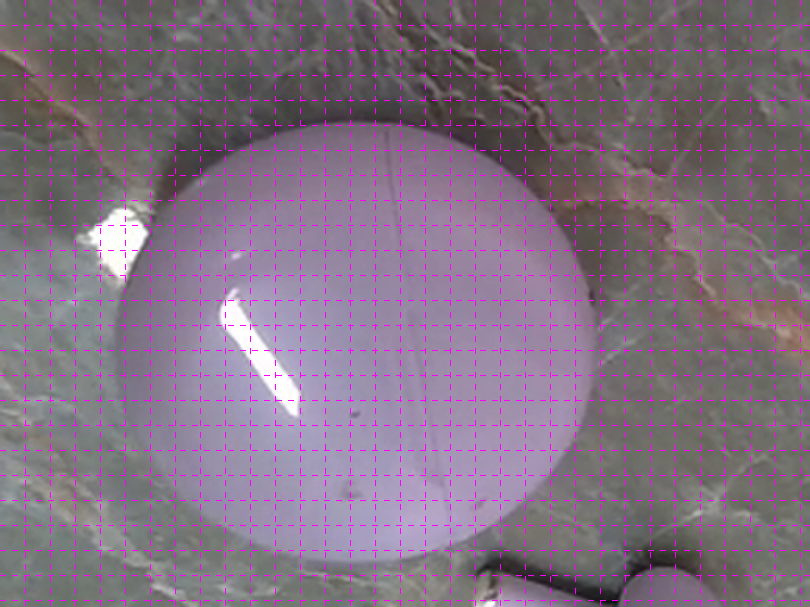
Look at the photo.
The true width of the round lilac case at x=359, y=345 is 48 mm.
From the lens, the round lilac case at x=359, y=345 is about 105 mm away.
